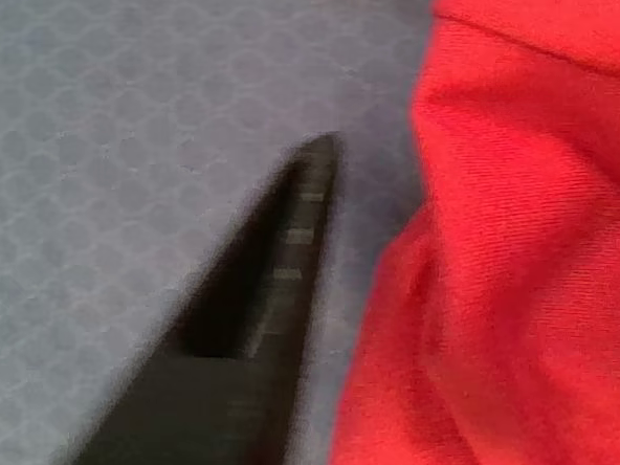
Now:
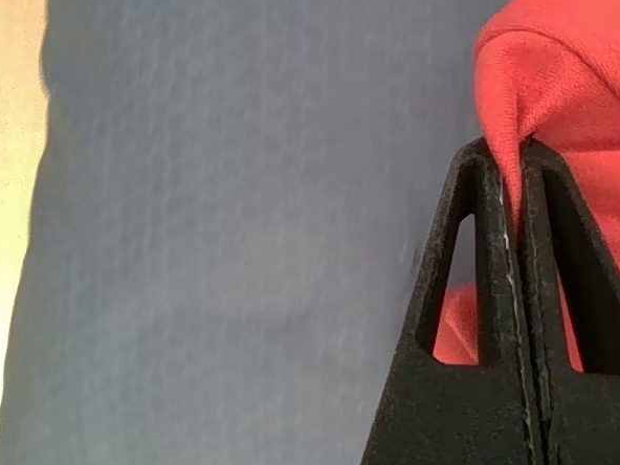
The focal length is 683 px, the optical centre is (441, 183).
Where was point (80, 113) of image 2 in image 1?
out of view
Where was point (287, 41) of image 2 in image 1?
[104, 204]
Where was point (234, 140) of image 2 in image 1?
[45, 348]
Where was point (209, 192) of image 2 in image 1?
[21, 417]
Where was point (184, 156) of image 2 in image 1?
out of view
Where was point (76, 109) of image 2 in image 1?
out of view
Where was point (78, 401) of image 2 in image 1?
out of view
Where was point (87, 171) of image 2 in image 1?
out of view
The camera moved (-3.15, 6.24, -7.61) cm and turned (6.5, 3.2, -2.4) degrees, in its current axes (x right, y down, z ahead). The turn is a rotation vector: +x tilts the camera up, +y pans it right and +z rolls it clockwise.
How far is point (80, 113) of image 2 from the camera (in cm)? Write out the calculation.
In image 1: out of view, so can't triangulate
Depth: about 22.9 cm
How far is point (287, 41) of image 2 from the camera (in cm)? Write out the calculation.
In image 1: (104, 204)
Lens distortion: small
Corrected for the turn = (104, 204) rotated by (-6.5, -3.2, 2.4) degrees = (50, 268)
Parallax in x = 50 - 287 = -237 px
Pixels from centre = 50 - 441 = -391 px
Depth = (focal length * move right - pixels from centre * move ahead) / parallax = (683 * (-3.15) - (-391) * (-7.61)) / (-237) = (-2151.45 - 2975.51) / (-237) = -5126.96 / (-237) = 21.6 cm
